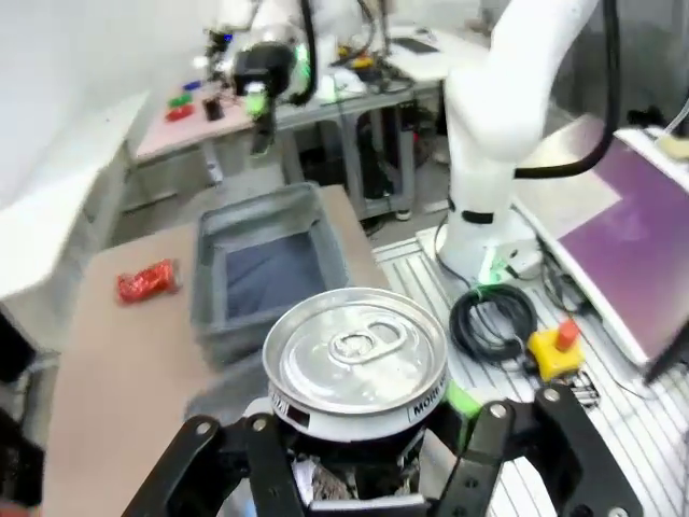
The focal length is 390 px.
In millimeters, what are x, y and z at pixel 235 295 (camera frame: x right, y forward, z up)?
(-176, 609, -50)

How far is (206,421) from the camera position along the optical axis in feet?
0.346

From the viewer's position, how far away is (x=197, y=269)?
1.890ft

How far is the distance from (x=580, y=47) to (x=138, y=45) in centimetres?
344.4

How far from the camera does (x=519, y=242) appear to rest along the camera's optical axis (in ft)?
2.337

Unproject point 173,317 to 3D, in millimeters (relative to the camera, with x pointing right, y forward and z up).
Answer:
(-286, 608, -88)

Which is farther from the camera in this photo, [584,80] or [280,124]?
[584,80]

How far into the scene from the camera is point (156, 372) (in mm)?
530

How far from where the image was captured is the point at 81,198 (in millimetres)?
1037

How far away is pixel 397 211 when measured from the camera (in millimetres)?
2047

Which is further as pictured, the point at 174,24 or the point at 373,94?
the point at 174,24

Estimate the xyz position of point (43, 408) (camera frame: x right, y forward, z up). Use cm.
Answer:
(-153.5, 146.9, -73.4)

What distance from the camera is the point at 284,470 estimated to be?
0.086 metres

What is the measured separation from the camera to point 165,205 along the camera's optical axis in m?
2.576

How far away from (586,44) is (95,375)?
134.36 inches

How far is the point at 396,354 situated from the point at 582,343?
0.660 metres

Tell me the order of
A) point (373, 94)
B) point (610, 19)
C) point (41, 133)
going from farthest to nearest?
point (41, 133), point (373, 94), point (610, 19)

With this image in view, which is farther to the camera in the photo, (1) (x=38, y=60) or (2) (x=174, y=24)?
(2) (x=174, y=24)

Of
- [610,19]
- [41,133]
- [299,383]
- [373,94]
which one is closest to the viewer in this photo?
[299,383]

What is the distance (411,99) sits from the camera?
5.231 ft

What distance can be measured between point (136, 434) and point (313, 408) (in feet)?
1.622

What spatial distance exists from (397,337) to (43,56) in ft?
9.473

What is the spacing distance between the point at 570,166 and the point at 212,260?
62.2 centimetres
